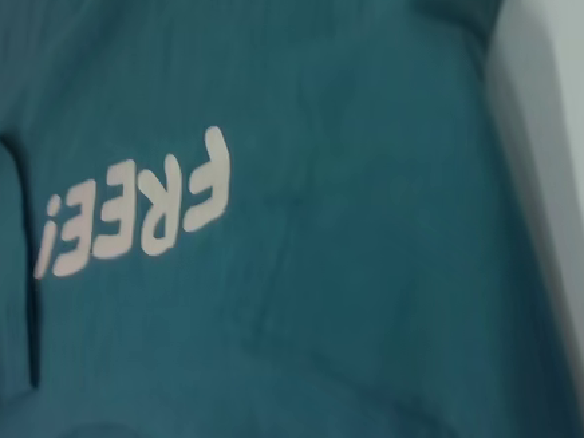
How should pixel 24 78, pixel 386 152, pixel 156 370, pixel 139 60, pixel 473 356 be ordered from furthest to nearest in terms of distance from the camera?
pixel 24 78 → pixel 139 60 → pixel 156 370 → pixel 386 152 → pixel 473 356

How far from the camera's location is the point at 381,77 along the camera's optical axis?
31.2 cm

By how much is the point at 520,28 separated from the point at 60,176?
31.7 centimetres

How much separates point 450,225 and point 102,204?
0.25 meters

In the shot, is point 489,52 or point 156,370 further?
point 156,370

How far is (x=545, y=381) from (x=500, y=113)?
95mm

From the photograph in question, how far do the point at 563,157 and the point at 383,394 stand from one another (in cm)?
10.1

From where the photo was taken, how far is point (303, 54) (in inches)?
14.20

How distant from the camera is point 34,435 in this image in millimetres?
455

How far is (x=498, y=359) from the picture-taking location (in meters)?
0.25

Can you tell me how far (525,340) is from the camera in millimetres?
246

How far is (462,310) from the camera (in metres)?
0.27

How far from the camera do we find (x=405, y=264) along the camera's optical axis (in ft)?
0.95

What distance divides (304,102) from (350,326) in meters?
0.10

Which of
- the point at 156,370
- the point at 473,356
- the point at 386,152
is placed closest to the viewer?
the point at 473,356

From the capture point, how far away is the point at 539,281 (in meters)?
0.25

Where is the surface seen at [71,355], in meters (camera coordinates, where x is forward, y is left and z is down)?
(0.447, 0.119, 0.074)

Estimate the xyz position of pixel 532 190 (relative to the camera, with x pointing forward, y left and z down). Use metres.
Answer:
(0.269, -0.080, -0.009)

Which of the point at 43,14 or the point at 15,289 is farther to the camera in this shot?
the point at 43,14

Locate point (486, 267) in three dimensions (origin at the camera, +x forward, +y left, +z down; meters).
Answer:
(0.260, -0.063, 0.015)

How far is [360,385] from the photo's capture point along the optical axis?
29.4cm

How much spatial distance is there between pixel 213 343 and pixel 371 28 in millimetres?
152

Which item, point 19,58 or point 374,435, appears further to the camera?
point 19,58
